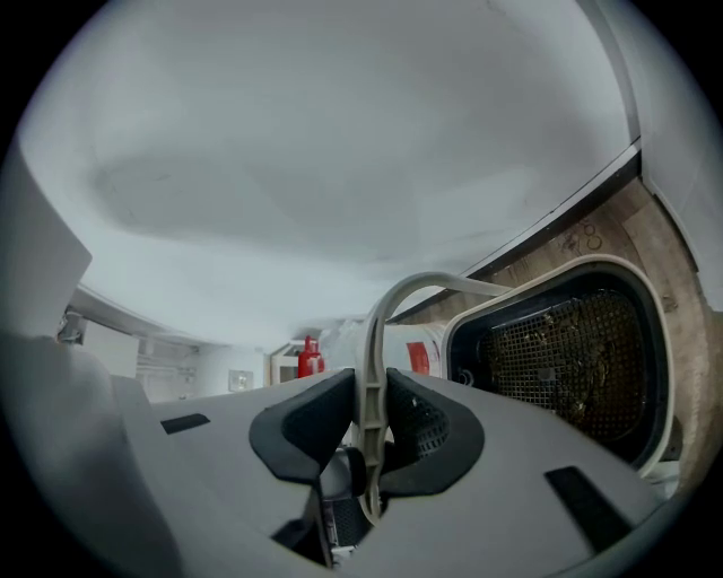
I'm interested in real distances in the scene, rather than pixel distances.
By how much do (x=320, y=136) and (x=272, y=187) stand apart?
95 millimetres

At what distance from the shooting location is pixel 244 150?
0.138 metres

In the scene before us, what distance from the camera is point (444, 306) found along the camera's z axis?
0.581 metres

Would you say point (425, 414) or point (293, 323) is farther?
point (293, 323)

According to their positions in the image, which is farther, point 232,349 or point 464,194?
point 232,349

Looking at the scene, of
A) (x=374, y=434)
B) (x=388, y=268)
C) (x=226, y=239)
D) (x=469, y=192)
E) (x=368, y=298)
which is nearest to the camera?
(x=374, y=434)

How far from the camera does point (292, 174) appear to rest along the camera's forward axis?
17.9cm

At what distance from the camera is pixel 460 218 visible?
10.32 inches

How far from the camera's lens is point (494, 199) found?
218mm

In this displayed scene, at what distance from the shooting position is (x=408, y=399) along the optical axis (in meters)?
0.079

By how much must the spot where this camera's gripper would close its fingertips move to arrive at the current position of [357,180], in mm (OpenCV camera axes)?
(-5, -188, 92)

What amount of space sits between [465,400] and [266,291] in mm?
550

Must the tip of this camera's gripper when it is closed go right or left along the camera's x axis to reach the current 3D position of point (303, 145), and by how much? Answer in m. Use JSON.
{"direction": "left", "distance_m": 0.062}

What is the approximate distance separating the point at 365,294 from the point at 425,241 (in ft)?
0.924

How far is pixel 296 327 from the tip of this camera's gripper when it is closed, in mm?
917

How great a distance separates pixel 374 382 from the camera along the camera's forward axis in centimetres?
9.7

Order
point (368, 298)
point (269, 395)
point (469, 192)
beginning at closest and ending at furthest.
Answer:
point (269, 395)
point (469, 192)
point (368, 298)

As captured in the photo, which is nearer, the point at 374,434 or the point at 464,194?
the point at 374,434

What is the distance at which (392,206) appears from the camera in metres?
0.241

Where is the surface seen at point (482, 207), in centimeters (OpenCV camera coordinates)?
(19.1, -12.9, 23.5)

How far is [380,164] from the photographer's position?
17.9 centimetres

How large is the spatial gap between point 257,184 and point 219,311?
0.729 meters

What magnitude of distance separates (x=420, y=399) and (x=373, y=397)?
0.036m

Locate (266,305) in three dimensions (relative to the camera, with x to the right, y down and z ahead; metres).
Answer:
(-0.378, 0.076, 0.587)

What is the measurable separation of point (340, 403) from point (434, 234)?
0.306m

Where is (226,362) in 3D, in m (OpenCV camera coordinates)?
(-2.359, 1.310, 2.257)

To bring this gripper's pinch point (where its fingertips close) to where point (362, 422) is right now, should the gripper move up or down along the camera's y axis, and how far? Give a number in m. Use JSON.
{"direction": "down", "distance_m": 0.031}
